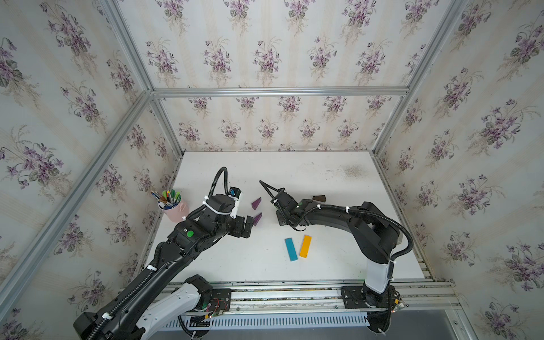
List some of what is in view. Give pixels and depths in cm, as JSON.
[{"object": "yellow long block", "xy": [305, 247], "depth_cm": 86.9}, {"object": "aluminium base rail", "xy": [301, 305], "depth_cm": 73.8}, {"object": "colourful pens bundle", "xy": [170, 199], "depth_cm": 89.9}, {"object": "teal long block", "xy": [289, 242], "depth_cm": 86.7}]
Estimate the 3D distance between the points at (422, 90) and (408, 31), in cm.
25.5
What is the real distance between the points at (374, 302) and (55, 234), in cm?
90.4
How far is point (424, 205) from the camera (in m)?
0.917
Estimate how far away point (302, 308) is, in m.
0.732
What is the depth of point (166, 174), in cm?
111.4
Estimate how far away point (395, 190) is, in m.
1.116
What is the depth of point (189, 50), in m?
0.846
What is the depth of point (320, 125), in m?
1.152
